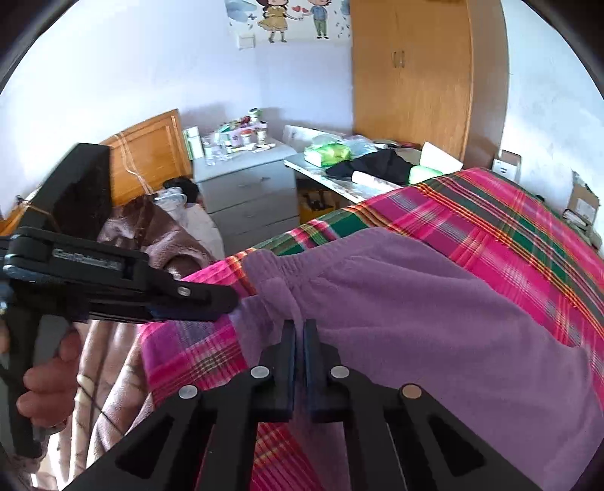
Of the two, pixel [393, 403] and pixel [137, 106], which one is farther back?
pixel [137, 106]

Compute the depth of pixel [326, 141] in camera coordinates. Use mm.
~699 mm

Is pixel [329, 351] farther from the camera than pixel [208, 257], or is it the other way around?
pixel [208, 257]

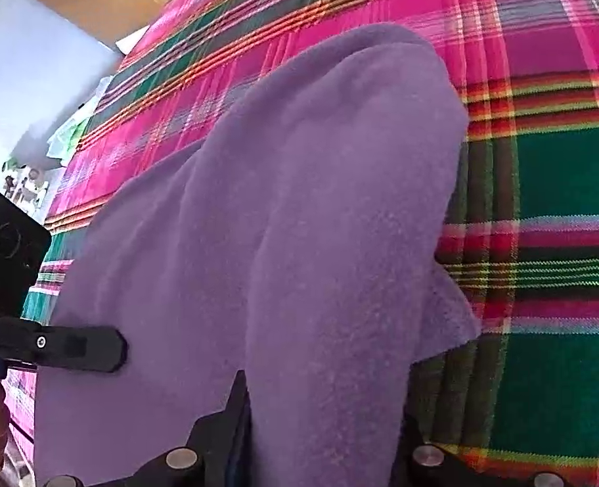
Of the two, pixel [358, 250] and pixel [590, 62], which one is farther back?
pixel [590, 62]

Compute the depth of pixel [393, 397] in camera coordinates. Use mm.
~81 mm

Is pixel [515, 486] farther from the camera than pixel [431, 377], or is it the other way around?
pixel [431, 377]

